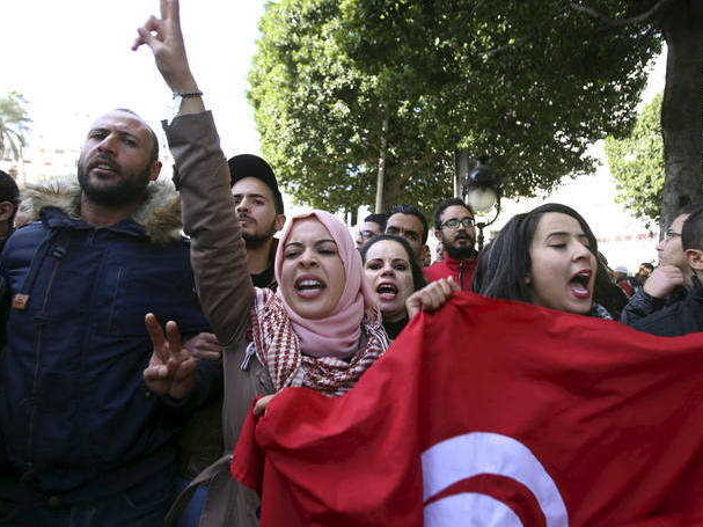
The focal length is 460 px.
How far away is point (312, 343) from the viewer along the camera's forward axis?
1.86m

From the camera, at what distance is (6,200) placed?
2.79 m

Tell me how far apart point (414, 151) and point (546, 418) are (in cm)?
1728

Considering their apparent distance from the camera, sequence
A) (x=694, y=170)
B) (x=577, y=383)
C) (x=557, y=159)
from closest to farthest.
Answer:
1. (x=577, y=383)
2. (x=694, y=170)
3. (x=557, y=159)

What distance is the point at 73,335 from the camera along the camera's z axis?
1.74 meters

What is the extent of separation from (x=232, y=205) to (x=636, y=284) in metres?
11.9

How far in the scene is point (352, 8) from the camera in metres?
7.66

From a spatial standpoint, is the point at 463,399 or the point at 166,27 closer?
the point at 463,399

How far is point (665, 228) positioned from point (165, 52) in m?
7.51

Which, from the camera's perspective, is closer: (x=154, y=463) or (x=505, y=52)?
(x=154, y=463)

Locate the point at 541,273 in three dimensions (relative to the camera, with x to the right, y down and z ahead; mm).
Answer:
(813, 45, 2007)

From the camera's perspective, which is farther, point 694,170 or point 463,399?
point 694,170

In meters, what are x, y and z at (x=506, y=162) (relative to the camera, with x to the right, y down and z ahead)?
(5.58, -3.64, 16.83)

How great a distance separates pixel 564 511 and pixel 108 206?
2134 millimetres

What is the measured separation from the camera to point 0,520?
1689 mm

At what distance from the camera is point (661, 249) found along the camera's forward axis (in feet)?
13.5

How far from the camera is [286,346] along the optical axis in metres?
1.77

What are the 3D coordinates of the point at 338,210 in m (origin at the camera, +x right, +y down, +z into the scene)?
(-0.60, -2.43, 21.01)

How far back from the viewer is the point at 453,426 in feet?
5.01

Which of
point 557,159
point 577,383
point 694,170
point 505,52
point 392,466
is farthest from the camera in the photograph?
point 557,159

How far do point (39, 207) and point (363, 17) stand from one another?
22.6 feet

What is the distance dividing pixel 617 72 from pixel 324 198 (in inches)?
487

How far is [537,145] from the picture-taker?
50.7 ft
